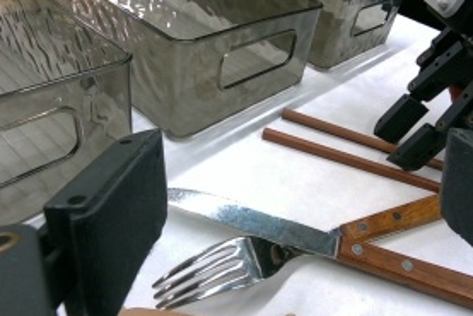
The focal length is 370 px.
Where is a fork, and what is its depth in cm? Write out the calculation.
Pixel: (241, 262)
Edge pixels: (154, 287), (291, 247)
Span in the image = sqrt((291 - 154)^2 + (287 - 247)^2) = 143 px
Actual span ≈ 6.9 cm
Depth = focal length * actual span / span in the image = 370 * 6.9 / 143 = 17.9 cm
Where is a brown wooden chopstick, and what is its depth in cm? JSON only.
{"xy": [342, 132], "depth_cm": 29.5}
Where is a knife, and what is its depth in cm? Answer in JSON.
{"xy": [342, 245], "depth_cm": 19.4}
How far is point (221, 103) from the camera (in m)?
0.268
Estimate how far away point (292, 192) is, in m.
0.239
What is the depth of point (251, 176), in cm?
24.4
